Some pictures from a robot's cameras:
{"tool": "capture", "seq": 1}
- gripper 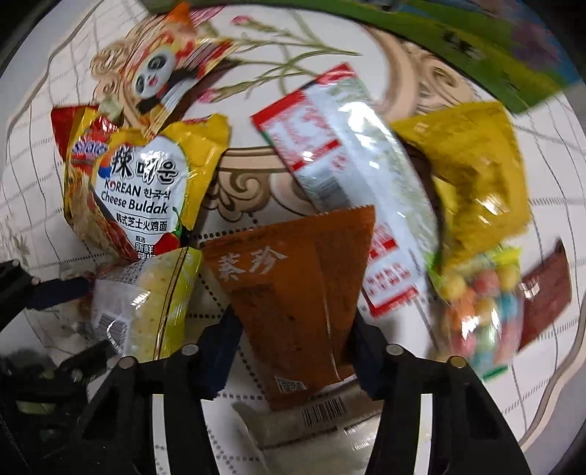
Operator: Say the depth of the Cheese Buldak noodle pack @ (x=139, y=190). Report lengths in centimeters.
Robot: 11.0 cm
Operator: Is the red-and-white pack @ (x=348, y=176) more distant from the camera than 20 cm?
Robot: No
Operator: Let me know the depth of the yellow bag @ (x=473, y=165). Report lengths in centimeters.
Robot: 7.6 cm
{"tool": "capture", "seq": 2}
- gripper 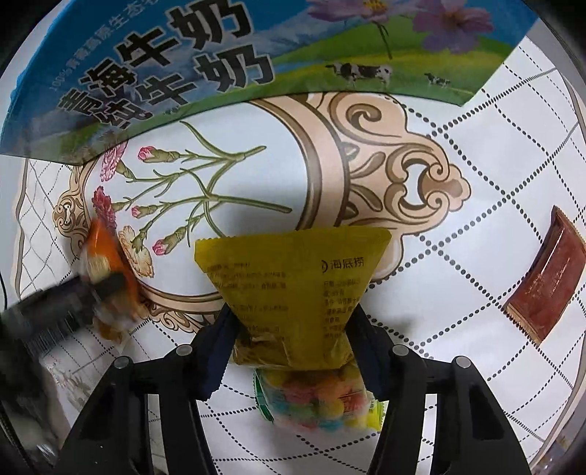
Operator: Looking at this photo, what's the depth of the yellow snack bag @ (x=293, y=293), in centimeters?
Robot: 8.7 cm
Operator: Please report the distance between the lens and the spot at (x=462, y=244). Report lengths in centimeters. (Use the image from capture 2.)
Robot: 10.0 cm
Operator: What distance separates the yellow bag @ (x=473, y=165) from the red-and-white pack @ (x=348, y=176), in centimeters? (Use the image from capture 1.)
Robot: 6.5 cm
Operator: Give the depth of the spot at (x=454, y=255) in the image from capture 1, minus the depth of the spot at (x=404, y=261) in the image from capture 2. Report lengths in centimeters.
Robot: -2.0 cm
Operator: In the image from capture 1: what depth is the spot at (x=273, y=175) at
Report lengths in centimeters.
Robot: 10.2 cm
